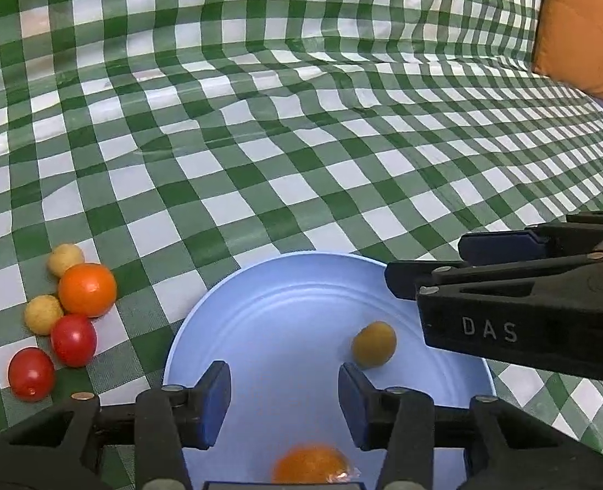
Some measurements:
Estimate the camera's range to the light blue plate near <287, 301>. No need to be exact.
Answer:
11 inches
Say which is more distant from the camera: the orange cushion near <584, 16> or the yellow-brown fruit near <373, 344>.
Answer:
the orange cushion
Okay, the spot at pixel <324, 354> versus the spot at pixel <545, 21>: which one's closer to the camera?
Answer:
the spot at pixel <324, 354>
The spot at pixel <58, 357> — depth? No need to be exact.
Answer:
9 inches
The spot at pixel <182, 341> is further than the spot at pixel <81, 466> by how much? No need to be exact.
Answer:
6 inches
